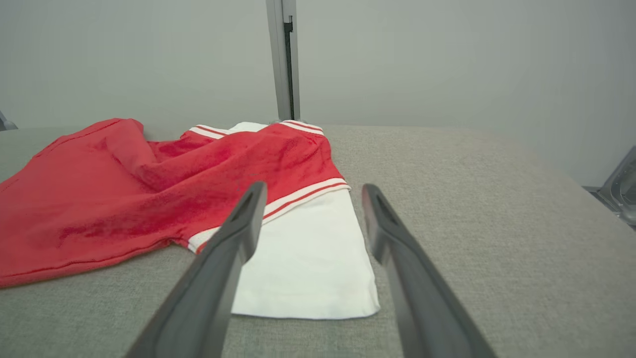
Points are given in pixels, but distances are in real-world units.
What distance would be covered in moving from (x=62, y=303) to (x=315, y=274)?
0.600 feet

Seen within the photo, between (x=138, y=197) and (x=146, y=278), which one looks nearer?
(x=146, y=278)

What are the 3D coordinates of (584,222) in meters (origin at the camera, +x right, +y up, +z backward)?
(0.266, -0.045, -0.225)

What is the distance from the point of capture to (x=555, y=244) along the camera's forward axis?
202 millimetres

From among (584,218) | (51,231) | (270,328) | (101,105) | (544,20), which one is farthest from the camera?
(101,105)

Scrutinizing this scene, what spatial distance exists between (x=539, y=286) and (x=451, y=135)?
0.844ft

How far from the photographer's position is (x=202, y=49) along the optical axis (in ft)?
1.972

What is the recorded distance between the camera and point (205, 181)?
21.3cm

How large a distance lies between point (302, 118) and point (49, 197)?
1.784ft

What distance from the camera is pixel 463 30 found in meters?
0.532

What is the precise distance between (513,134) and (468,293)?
0.699 metres

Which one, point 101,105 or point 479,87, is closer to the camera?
point 479,87

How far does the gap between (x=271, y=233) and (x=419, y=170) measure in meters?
0.190

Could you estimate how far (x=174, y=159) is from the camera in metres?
0.226

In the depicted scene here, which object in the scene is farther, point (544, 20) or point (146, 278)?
point (544, 20)

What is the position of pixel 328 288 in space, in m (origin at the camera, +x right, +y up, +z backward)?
(0.009, -0.078, -0.170)

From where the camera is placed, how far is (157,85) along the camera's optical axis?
0.665 metres

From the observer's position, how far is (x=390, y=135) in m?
0.374

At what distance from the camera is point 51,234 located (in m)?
0.202

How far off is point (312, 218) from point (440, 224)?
0.118 metres

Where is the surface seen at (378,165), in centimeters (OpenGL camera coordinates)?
(7.7, 1.4, -29.7)

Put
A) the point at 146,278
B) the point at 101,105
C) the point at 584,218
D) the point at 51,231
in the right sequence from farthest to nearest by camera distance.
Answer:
the point at 101,105 → the point at 584,218 → the point at 51,231 → the point at 146,278

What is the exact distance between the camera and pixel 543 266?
186 mm
